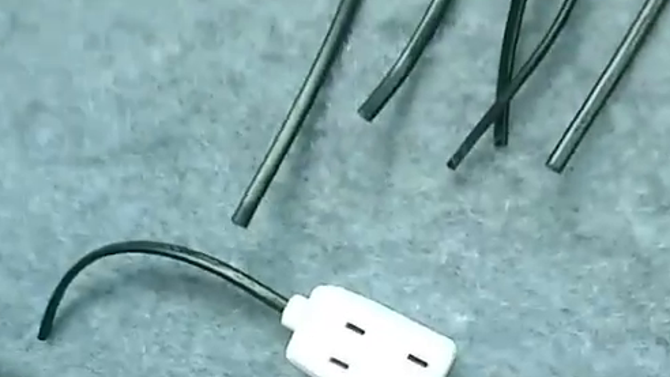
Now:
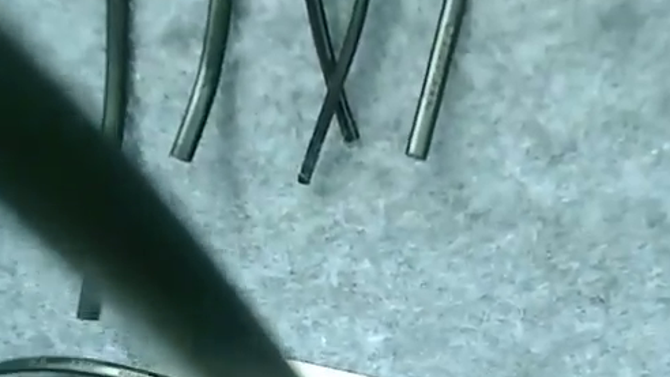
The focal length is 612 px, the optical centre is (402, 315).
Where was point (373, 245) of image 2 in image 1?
[486, 238]
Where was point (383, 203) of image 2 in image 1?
[508, 204]
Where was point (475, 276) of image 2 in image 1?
[563, 290]
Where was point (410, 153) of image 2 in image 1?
[550, 163]
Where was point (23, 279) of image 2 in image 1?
[188, 185]
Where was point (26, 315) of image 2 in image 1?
[178, 215]
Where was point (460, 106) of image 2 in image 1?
[598, 143]
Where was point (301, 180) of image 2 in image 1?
[450, 165]
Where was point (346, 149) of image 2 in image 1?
[493, 151]
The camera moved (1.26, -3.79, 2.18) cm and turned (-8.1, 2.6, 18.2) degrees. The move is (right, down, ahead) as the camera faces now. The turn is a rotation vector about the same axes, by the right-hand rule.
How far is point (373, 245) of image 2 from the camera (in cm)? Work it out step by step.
Match in image 1: (486, 238)
Lens distortion: small
With the camera's turn undone = (486, 238) rotated by (8.1, -2.6, -18.2) degrees = (418, 131)
Disparity in y = 131 − 245 = -114 px
Pixels from centre = 131 − 315 = -184 px
Depth = (focal length × move down − pixels from centre × move ahead) ÷ disparity = (612 × (-3.79) − (-184) × 2.18) ÷ (-114) = (-2319.48 − (-401.12)) ÷ (-114) = -1918.36 ÷ (-114) = 16.8 cm
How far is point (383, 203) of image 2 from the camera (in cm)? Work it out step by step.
Match in image 1: (508, 204)
Lens distortion: small
With the camera's turn undone = (508, 204) rotated by (8.1, -2.6, -18.2) degrees = (428, 89)
Disparity in y = 89 − 203 = -114 px
Pixels from centre = 89 − 315 = -226 px
Depth = (focal length × move down − pixels from centre × move ahead) ÷ disparity = (612 × (-3.79) − (-226) × 2.18) ÷ (-114) = (-2319.48 − (-492.68)) ÷ (-114) = -1826.8 ÷ (-114) = 16.0 cm
